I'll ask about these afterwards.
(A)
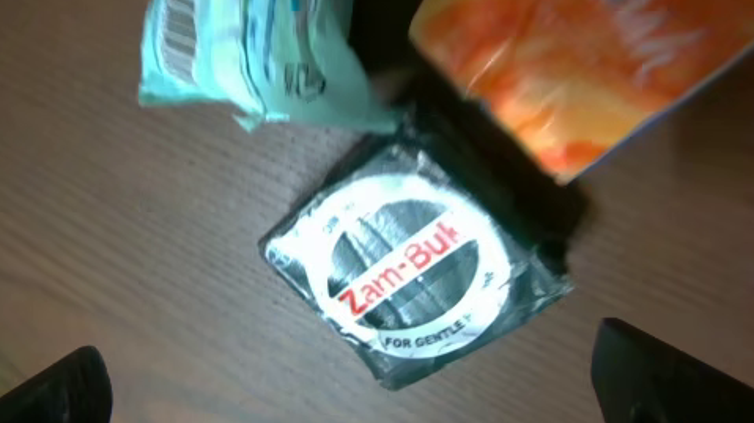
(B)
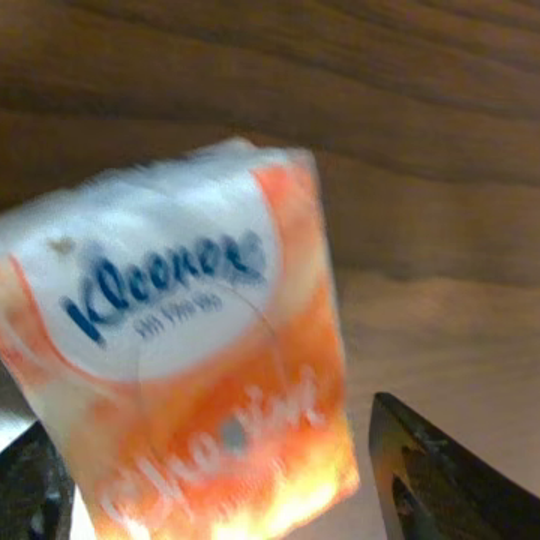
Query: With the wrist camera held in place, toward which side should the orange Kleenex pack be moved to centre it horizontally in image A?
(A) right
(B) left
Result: (B)
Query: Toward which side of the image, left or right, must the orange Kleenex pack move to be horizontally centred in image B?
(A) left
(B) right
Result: (B)
